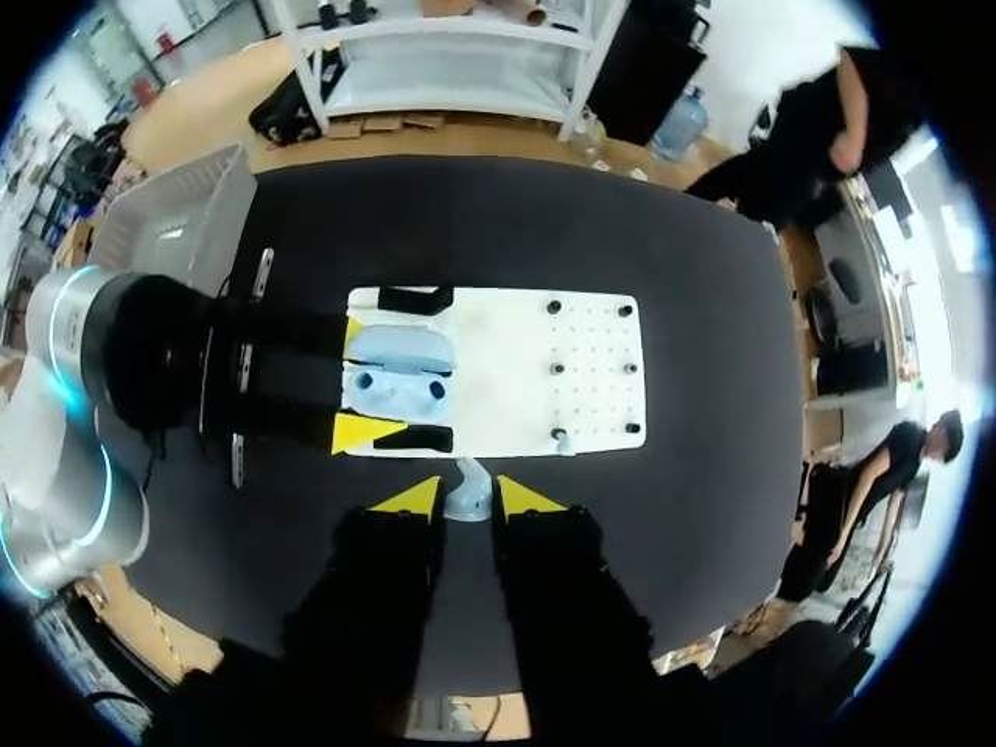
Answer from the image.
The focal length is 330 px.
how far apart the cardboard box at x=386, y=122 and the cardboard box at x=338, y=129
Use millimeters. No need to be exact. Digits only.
234
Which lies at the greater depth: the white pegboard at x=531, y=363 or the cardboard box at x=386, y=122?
cardboard box
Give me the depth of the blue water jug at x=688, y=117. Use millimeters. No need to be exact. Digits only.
956
